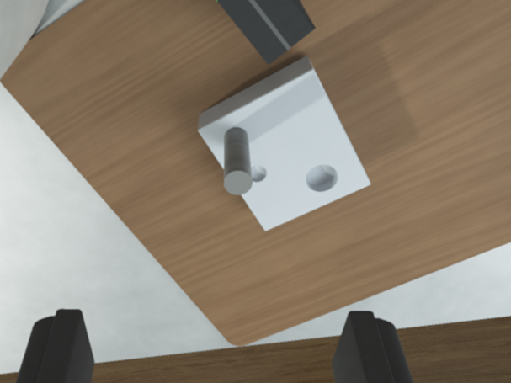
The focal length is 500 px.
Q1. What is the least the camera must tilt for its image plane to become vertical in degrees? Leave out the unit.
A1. 57

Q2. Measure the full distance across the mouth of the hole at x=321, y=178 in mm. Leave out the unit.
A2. 17

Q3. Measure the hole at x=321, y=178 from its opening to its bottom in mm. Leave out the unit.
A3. 7

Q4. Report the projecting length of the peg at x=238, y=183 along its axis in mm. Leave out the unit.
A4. 42

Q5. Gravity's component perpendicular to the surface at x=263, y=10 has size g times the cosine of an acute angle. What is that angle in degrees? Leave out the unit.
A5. 0

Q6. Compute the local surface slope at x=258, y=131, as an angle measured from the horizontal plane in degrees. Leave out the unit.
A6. 0

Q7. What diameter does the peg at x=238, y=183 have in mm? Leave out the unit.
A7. 12

